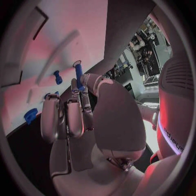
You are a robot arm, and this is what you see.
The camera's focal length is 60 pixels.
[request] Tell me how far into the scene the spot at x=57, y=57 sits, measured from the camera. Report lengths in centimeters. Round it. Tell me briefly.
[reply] It's 6 centimetres away.
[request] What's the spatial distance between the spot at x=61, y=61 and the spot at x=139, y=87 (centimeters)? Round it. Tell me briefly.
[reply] Approximately 327 centimetres.
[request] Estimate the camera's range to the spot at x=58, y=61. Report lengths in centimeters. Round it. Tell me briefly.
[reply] 7 centimetres.
